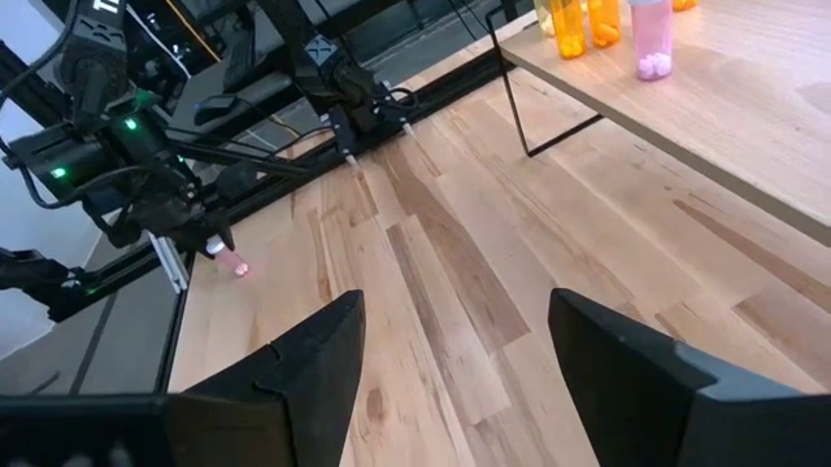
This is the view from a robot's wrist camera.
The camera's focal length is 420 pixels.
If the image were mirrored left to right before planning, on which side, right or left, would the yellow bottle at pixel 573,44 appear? Left
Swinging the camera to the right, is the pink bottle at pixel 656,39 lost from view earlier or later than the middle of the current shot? Later
